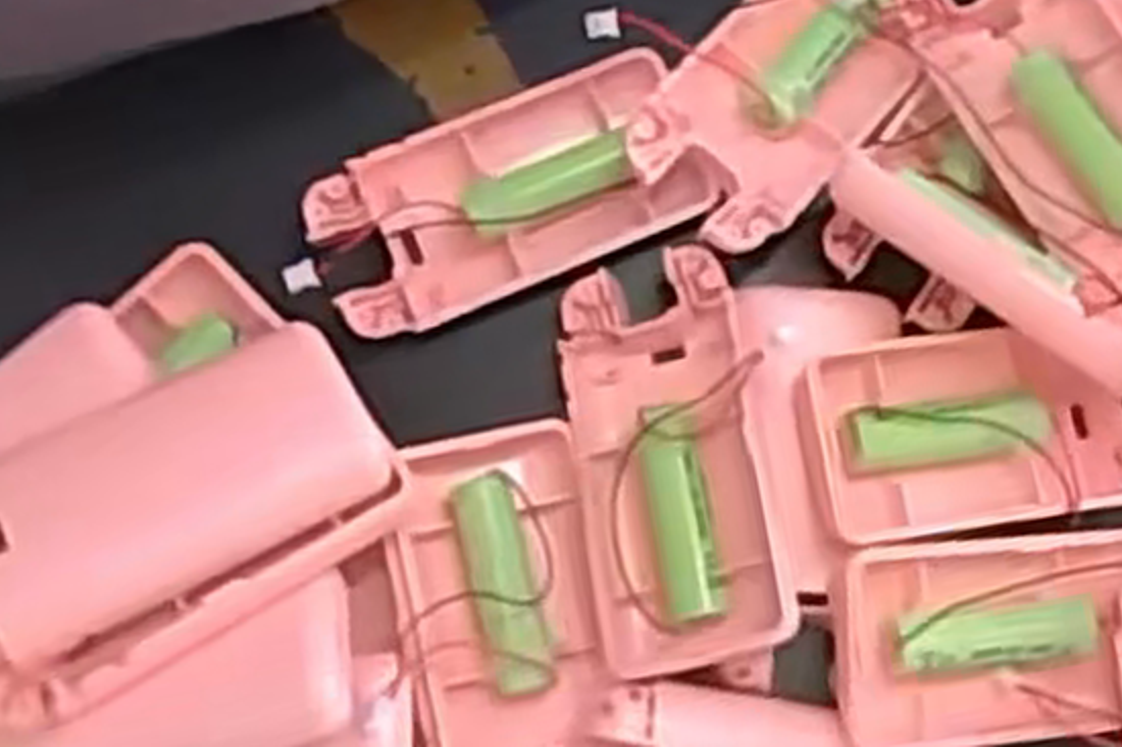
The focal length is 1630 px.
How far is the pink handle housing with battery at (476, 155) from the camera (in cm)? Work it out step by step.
Endpoints: (339, 313), (707, 160)
True size ≈ 9.9 cm
Apparent size = √((707 - 339)² + (313 - 160)²) = 399 px
Depth = focal length · true size / apparent size = 1630 · 9.9 / 399 = 40.4 cm
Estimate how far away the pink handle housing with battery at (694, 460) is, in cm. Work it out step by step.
Endpoints: (668, 249), (743, 658)
True size ≈ 9.6 cm
Apparent size = √((743 - 668)² + (658 - 249)²) = 416 px
Depth = focal length · true size / apparent size = 1630 · 9.6 / 416 = 37.6 cm
